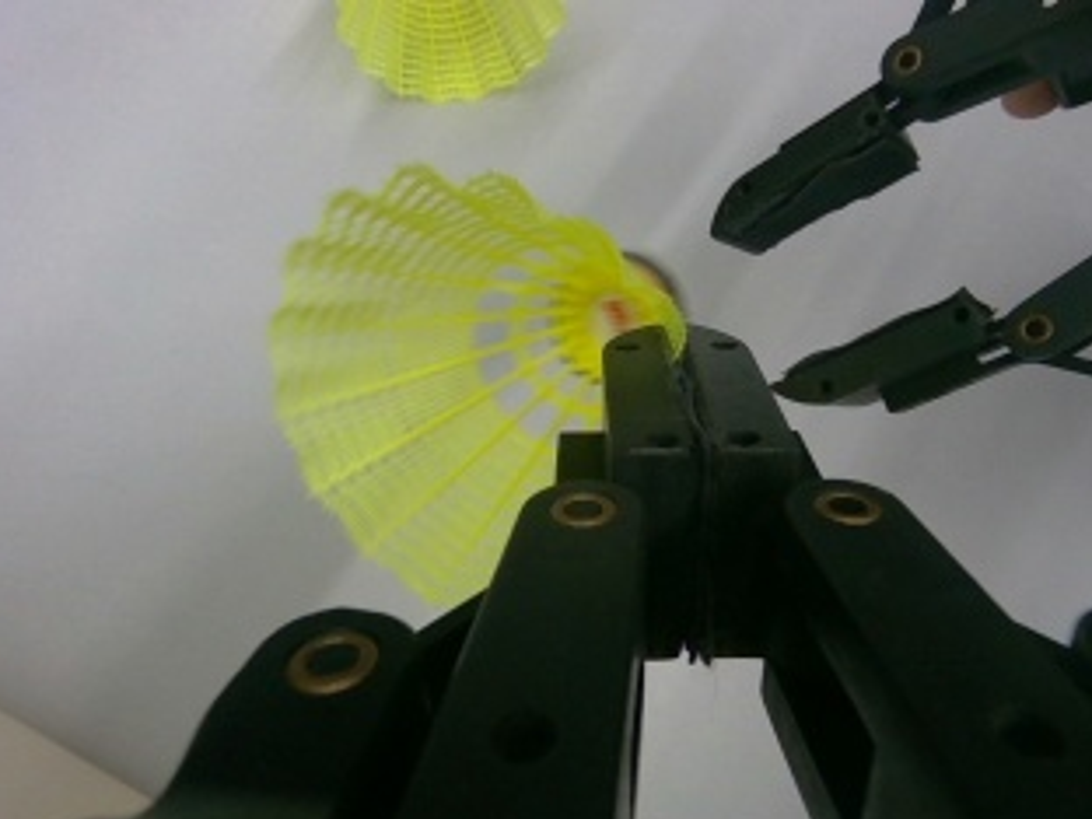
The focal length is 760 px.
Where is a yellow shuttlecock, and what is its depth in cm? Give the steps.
Location: (449, 50)
Opposite edges: (355, 50), (547, 50)
Span in the image = 547 - 355 = 192 px
Actual span ≈ 5.7 cm
Distance from the camera = focal length · actual span / span in the image = 760 · 5.7 / 192 = 22.6 cm
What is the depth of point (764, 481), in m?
0.086
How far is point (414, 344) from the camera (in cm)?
15.2
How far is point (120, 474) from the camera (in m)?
0.201
